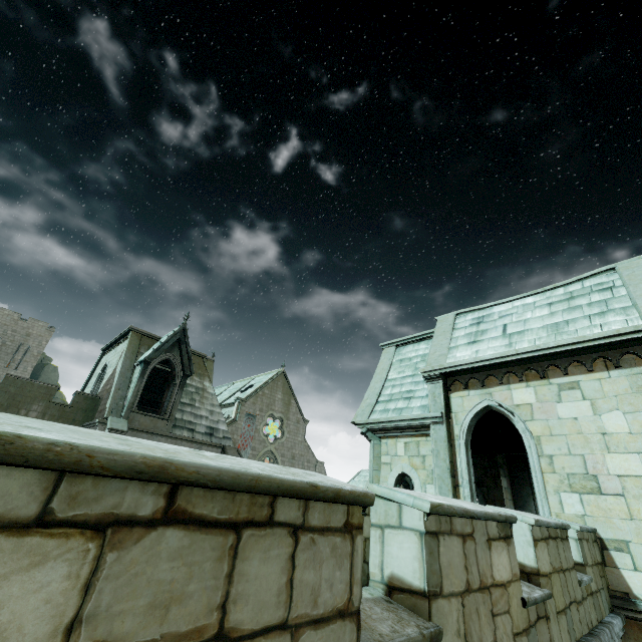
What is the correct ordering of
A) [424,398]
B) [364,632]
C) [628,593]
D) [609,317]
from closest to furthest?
1. [364,632]
2. [628,593]
3. [609,317]
4. [424,398]

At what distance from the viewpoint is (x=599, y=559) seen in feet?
22.8

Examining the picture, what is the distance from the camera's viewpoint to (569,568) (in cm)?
521

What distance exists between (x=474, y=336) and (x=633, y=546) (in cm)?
634

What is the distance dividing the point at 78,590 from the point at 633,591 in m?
10.4

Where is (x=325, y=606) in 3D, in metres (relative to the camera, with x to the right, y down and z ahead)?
(0.02, 1.55, 1.75)

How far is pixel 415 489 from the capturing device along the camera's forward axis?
1061 cm

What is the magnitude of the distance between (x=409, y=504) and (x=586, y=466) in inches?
318

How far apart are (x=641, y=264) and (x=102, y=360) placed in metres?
29.5

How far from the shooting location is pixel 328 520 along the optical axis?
6.34 ft

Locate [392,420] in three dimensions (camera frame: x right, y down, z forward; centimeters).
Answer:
(262, 364, 1172)

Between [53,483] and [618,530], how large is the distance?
1057 cm

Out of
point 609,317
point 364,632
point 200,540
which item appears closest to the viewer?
point 200,540

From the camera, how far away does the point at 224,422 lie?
69.7 ft

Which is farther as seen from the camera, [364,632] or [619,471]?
[619,471]

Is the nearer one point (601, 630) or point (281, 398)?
point (601, 630)

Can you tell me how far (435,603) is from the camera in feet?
8.11

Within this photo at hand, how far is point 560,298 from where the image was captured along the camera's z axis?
1043 cm

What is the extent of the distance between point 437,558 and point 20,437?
2.97 meters

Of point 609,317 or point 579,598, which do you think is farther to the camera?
point 609,317

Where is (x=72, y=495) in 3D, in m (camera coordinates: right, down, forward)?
(-0.89, 0.62, 1.15)

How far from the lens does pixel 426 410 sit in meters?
11.2

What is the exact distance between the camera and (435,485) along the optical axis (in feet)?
32.6
